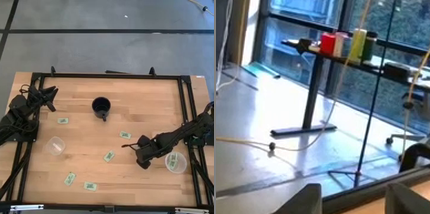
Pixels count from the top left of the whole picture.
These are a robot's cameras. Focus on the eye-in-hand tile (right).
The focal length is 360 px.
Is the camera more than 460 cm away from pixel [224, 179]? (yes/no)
no

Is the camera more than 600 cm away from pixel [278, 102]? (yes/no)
no

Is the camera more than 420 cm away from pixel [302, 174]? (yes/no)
no

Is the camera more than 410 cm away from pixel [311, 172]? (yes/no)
no

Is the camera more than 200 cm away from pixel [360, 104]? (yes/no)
yes

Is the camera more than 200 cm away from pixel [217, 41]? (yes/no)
yes

